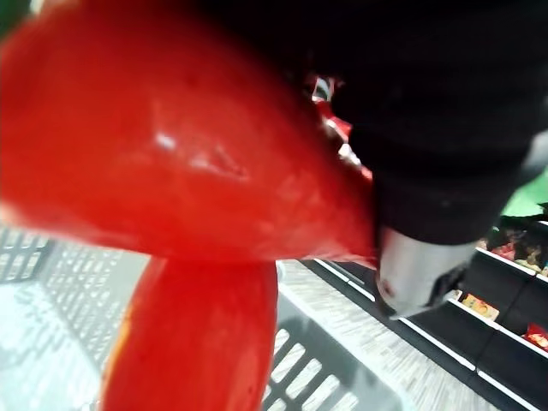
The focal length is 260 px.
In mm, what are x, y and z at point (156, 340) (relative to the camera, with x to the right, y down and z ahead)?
(-37, 38, 76)

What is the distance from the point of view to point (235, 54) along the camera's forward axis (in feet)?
0.180

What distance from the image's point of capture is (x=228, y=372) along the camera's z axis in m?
0.078

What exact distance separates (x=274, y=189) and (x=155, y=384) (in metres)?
0.063

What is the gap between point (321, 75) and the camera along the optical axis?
0.215ft

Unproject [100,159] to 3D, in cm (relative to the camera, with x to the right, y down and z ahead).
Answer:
(-3.5, -1.0, 4.9)

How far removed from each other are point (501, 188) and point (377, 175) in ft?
0.091

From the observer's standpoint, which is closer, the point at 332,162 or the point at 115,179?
the point at 115,179

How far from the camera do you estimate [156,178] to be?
0.056 m

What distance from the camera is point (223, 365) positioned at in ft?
0.255

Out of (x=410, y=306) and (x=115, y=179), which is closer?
(x=115, y=179)

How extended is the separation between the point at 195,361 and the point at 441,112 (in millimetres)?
89

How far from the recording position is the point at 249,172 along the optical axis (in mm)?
64

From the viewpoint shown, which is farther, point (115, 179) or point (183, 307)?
point (183, 307)

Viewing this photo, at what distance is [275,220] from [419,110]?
4.4 centimetres

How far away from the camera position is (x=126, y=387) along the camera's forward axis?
71mm

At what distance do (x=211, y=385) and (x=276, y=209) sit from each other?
0.177 ft

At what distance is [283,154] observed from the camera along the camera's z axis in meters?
0.067

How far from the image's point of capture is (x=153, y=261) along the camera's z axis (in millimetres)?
86

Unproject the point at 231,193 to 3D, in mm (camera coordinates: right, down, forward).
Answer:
(-12, -5, 63)
